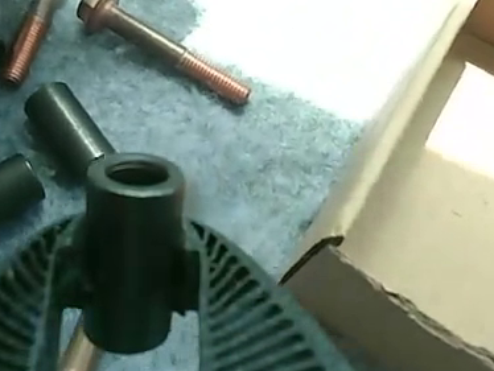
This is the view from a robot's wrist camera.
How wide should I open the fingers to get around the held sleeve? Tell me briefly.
The held sleeve: about 2.0 centimeters.
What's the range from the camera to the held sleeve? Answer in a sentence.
It's roughly 10.7 centimeters from the lens.
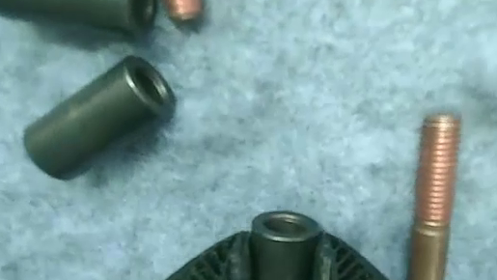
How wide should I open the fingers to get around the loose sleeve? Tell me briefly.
The loose sleeve: about 1.4 centimeters.
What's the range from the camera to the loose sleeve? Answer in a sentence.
It's roughly 10.2 centimeters from the lens.
